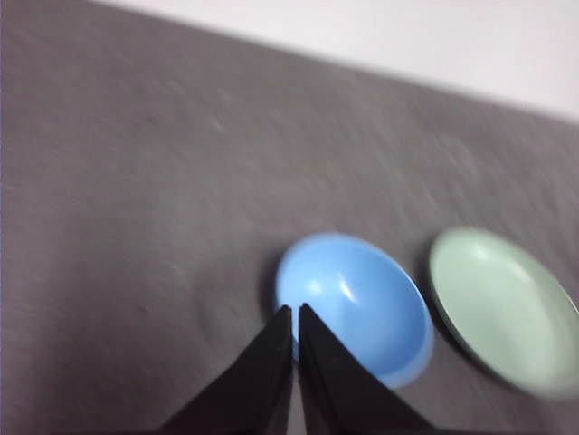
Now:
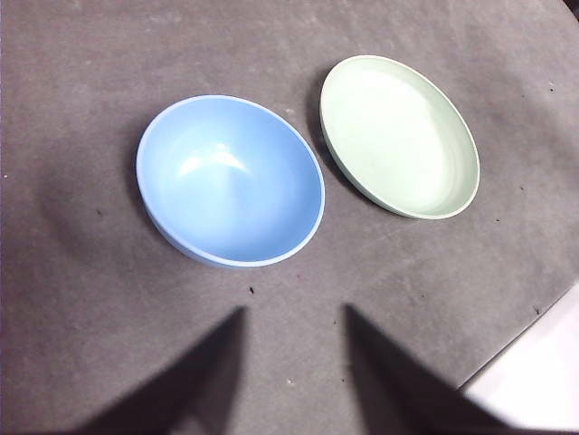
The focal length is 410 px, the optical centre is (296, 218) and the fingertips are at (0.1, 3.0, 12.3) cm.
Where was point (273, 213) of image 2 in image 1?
[376, 342]
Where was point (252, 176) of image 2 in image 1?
[363, 309]
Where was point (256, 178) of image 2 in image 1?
[365, 312]
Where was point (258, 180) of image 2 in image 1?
[367, 314]
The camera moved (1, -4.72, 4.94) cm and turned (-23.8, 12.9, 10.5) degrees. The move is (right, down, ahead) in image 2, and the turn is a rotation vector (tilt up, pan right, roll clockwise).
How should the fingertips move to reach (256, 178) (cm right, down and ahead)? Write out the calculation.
Match in image 1: (365, 312)
Lens distortion: small
Corrected for the turn = (365, 312) rotated by (23.8, -12.9, -10.5) degrees = (271, 134)
Parallax in y = 134 - 178 = -44 px
Pixels from centre = 134 - 218 = -84 px
Depth = (focal length × move down - pixels from centre × move ahead) / parallax = (410 × (-4.72) - (-84) × 4.94) / (-44) = (-1935.2 - (-414.96)) / (-44) = -1520.24 / (-44) = 34.6 cm
Right of the camera = (x - centre x) × depth / focal length = (256 - 296) × 34.6 / 410 = -3.4 cm
Down from the camera = (y - centre y) × depth / focal length = (178 - 218) × 34.6 / 410 = -3.4 cm
Offset = (right, down, depth) - fingertips = (-3.4, -3.4, 34.6) - (0.1, 3.0, 12.3) = (-3.5, -6.4, 22.3) cm
Is that point where the fingertips would close? no
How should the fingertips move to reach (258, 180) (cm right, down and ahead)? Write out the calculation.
Match in image 1: (367, 314)
Lens distortion: small
Corrected for the turn = (367, 314) rotated by (23.8, -12.9, -10.5) degrees = (273, 135)
Parallax in y = 135 - 180 = -45 px
Pixels from centre = 135 - 218 = -83 px
Depth = (focal length × move down - pixels from centre × move ahead) / parallax = (410 × (-4.72) - (-83) × 4.94) / (-45) = (-1935.2 - (-410.02)) / (-45) = -1525.18 / (-45) = 33.9 cm
Right of the camera = (x - centre x) × depth / focal length = (258 - 296) × 33.9 / 410 = -3.1 cm
Down from the camera = (y - centre y) × depth / focal length = (180 - 218) × 33.9 / 410 = -3.1 cm
Offset = (right, down, depth) - fingertips = (-3.1, -3.1, 33.9) - (0.1, 3.0, 12.3) = (-3.2, -6.1, 21.6) cm
Is that point where the fingertips would close? no
